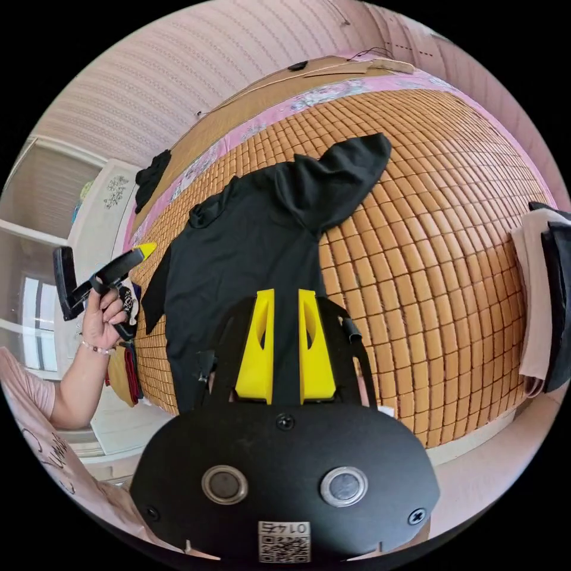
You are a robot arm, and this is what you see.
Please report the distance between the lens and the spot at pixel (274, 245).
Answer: 26.7 cm.
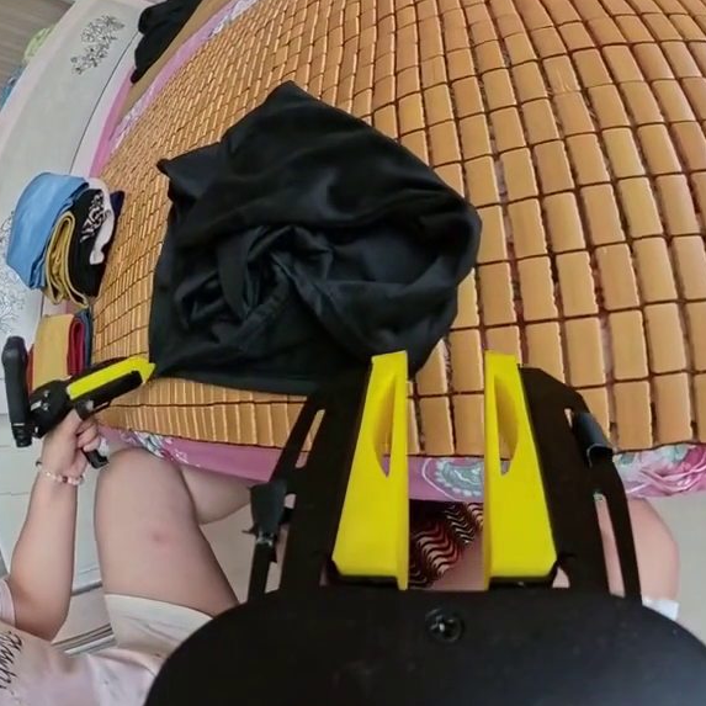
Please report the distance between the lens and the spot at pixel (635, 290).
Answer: 13.1 cm.
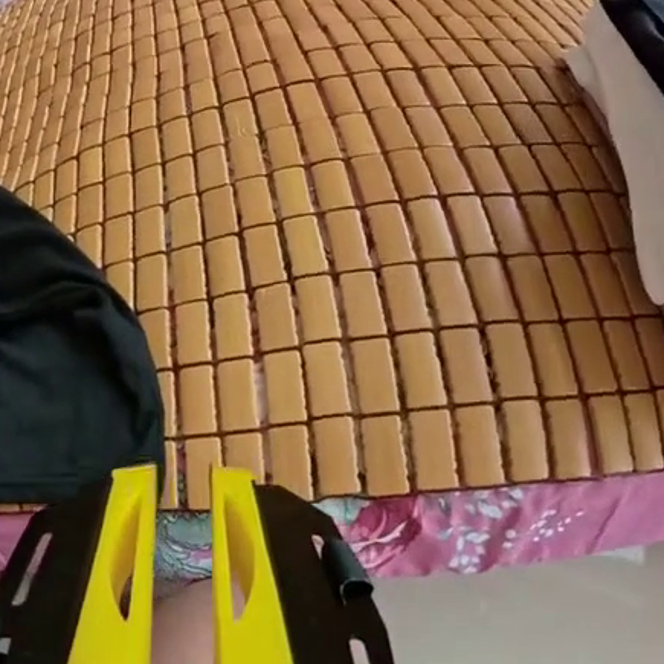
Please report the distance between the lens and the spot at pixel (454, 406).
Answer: 19.8 cm.
